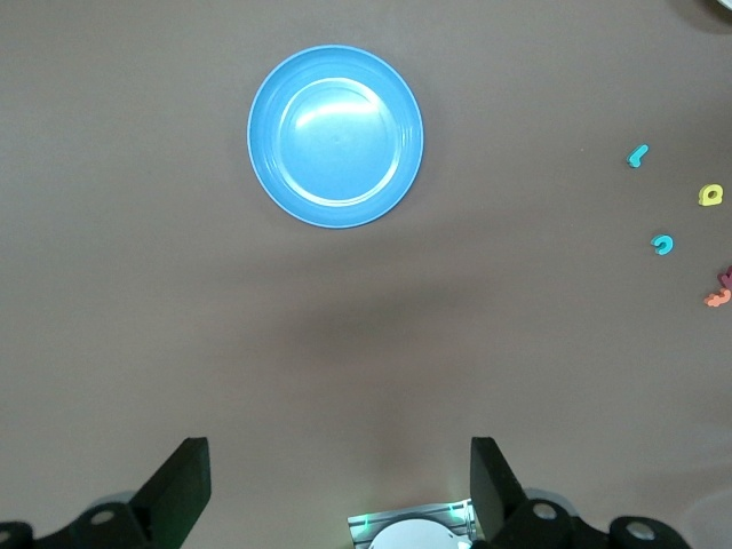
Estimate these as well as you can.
**Suppose you drive the end effector forward by 18 centimetres. Would you still come up short of the blue plate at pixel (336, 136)? True or false?**
True

**Does the end effector have to travel left to line up with the blue plate? True or false?**
True

**What up/down adjustment of the end effector, in its own frame, centers it on the blue plate?**
Up: 19.7 centimetres

